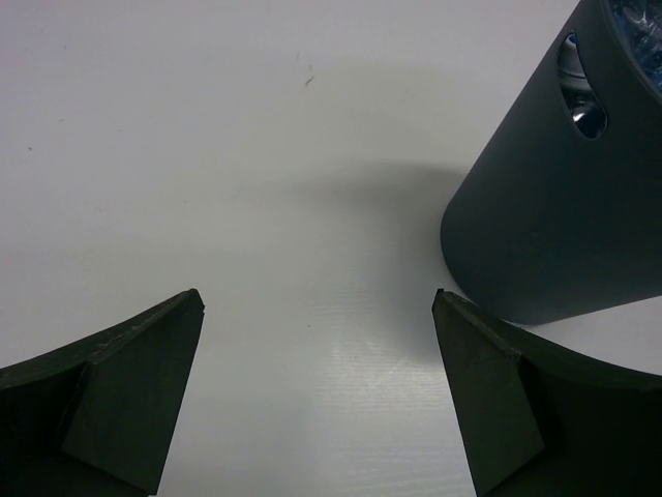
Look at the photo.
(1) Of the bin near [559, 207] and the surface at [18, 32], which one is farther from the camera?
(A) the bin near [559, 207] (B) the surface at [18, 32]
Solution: (B) the surface at [18, 32]
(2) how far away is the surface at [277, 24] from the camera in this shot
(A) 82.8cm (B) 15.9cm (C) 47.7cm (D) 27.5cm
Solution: (C) 47.7cm
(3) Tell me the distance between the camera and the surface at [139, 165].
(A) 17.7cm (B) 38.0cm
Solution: (B) 38.0cm
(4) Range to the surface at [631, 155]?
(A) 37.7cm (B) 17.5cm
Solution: (B) 17.5cm
